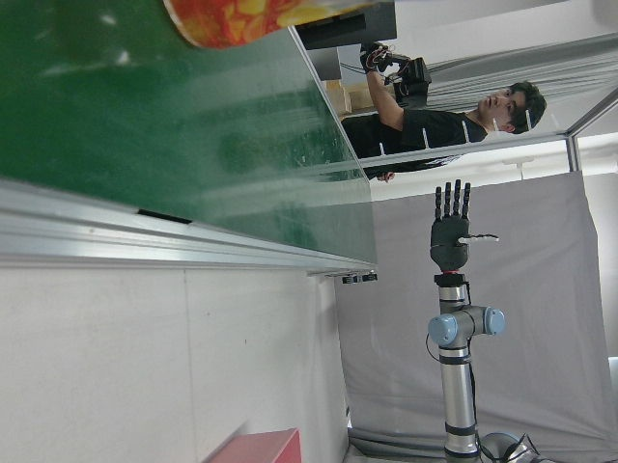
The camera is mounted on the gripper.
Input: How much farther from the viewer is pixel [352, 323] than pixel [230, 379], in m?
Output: 0.945 m.
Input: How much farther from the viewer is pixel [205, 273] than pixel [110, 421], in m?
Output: 0.241 m.
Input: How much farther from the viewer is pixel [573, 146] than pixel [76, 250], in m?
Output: 1.441 m.
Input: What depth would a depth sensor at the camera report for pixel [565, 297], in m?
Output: 1.519 m.
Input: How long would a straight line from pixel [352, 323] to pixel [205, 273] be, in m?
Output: 1.078 m.
